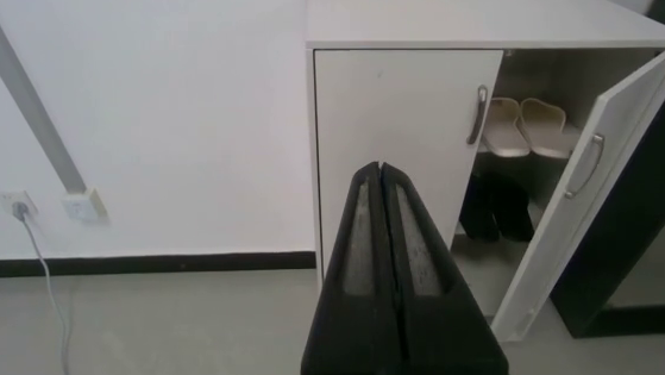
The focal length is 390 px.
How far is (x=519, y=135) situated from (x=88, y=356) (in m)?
1.136

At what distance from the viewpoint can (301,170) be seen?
3.096 ft

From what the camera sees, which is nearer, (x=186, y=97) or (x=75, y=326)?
(x=186, y=97)

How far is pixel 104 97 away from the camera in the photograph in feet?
2.645

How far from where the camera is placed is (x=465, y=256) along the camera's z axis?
102.3 centimetres

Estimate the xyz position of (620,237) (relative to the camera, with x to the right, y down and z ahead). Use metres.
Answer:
(0.608, 0.106, 0.791)

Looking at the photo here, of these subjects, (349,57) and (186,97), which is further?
(186,97)

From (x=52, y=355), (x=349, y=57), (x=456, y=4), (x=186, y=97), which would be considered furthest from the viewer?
(x=52, y=355)

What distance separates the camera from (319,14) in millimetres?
550

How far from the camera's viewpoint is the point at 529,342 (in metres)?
1.017

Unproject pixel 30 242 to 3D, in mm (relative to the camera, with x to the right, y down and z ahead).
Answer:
(-809, 147, 1068)

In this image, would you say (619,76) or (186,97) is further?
(186,97)

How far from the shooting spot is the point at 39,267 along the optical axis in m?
1.129

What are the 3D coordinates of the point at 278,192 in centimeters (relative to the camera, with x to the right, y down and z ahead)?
(-13.4, 1.2, 98.8)

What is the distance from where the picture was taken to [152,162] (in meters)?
0.913

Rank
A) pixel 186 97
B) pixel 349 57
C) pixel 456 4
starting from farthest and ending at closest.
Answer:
pixel 186 97 > pixel 456 4 > pixel 349 57

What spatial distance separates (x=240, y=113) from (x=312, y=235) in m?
0.404

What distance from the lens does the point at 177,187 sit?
38.02 inches

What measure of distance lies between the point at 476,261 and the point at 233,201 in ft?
2.148

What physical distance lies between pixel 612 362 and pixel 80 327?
4.656 feet

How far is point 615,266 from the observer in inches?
31.91

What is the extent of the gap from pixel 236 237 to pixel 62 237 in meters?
0.453

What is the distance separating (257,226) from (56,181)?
18.86 inches
